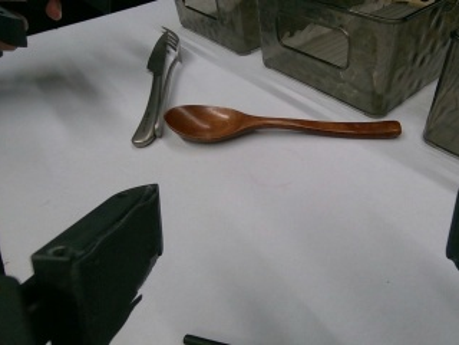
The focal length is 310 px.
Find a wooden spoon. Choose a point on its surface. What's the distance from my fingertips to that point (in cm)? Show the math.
Where the fingertips would meet: pixel (296, 196), depth ≈ 11.2 cm
Wooden spoon: pixel (205, 124), depth ≈ 24.3 cm
Ahead = object depth − fingertip depth = 24.3 − 11.2 = 13.1 cm
Right of the fingertips ≈ -6.0 cm
Down from the fingertips ≈ -4.7 cm
Total distance = √(ahead² + right² + down²) = √(13.1² + (-6.0)² + (-4.7)²) = 15.2 cm
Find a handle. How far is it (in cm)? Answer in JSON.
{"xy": [380, 130], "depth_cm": 22.9}
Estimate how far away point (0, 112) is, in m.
0.311
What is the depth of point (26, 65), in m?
0.388
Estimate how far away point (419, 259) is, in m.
0.163
